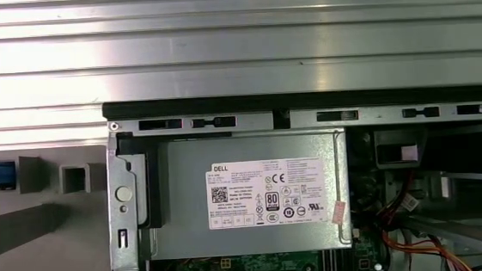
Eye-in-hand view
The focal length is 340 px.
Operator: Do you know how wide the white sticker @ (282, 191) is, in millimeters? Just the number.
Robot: 42
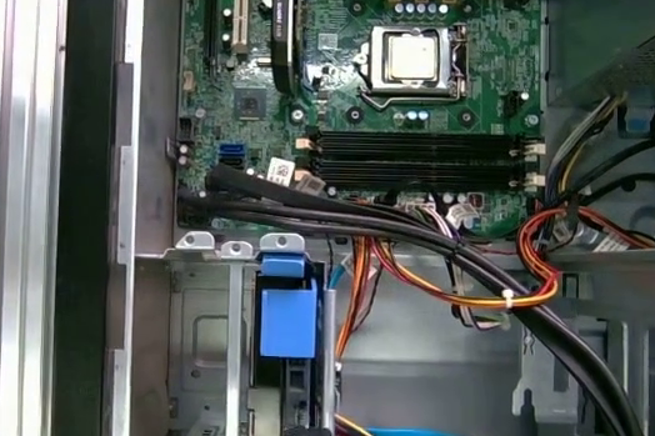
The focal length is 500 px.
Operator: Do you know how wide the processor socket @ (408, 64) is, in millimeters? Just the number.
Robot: 49
